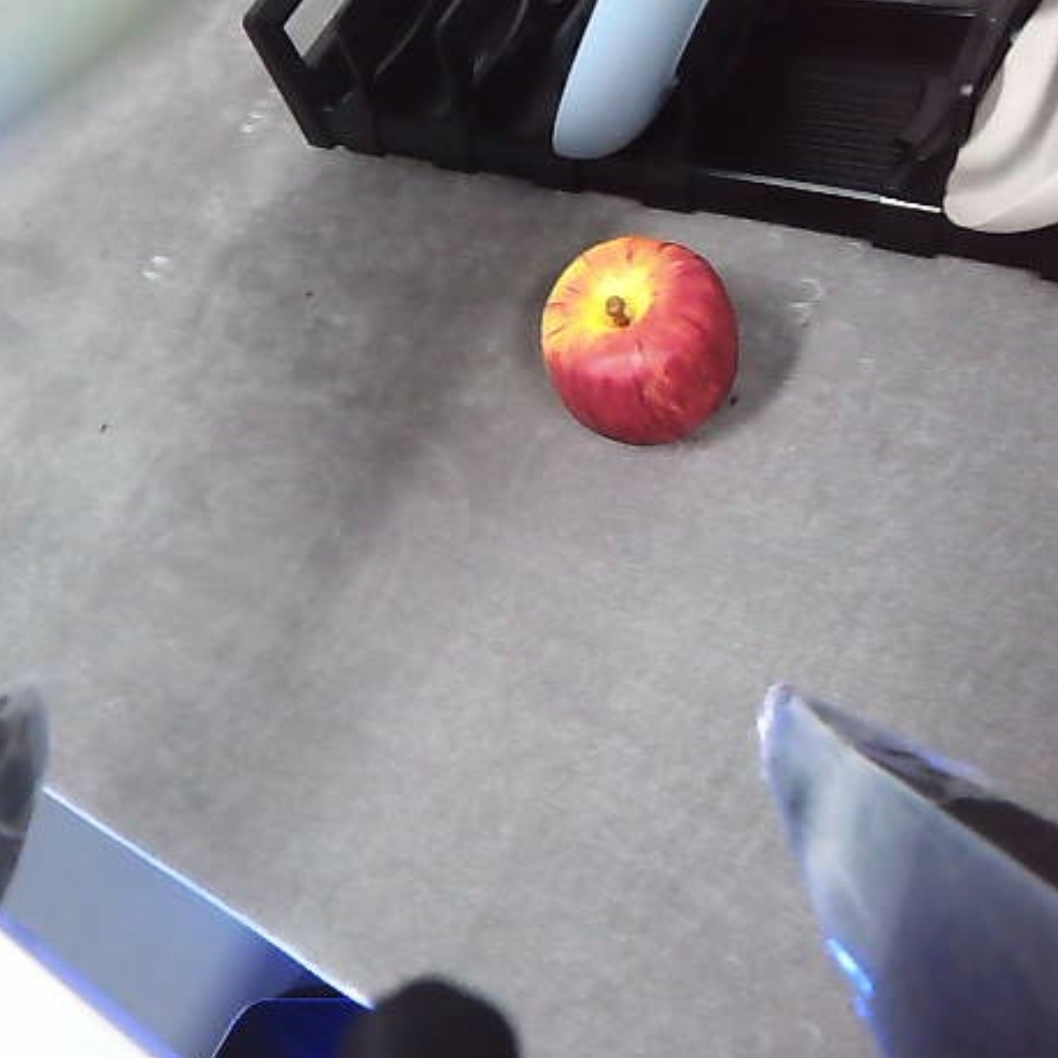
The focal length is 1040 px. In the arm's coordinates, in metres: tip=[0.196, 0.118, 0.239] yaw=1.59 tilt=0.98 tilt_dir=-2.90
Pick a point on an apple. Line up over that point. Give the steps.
Apple: at (643, 338)
Where the gripper would land: (635, 993)
Error right in the image ≈ 0.032 m
Error up in the image ≈ 0.193 m
Image right, in the arm's axes = (cos(yaw), sin(yaw)) = (cos(1.59), sin(1.59)) = (-0.019, 1.000)
Image up, in the arm's axes = (-sin(yaw), cos(yaw)) = (-1.000, -0.019)
Move = error right × image right + error up × image up = 0.032 × (-0.019, 1.000) + 0.193 × (-1.000, -0.019) = (-0.194, 0.028) m
Goal = tip + move = (0.196, 0.118) + (-0.194, 0.028) = (0.002, 0.146) m
Length of the move = √((-0.194)² + 0.028²) = 0.196 m
Already lined up (within 0.02 m)? 0.196 ≥ 0.02, so no
